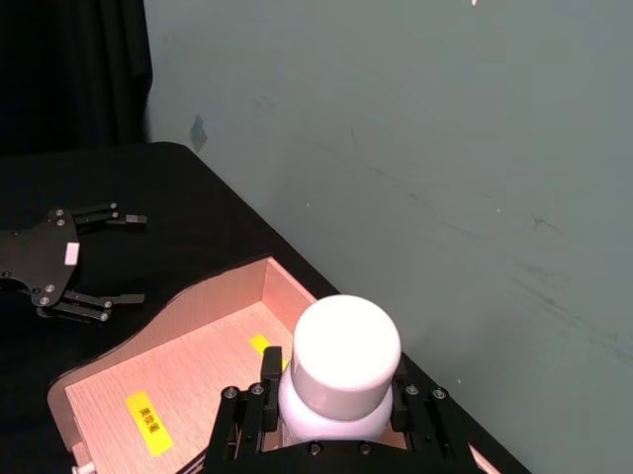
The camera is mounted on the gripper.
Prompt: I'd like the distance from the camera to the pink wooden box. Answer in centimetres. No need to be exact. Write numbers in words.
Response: Thirty-three centimetres

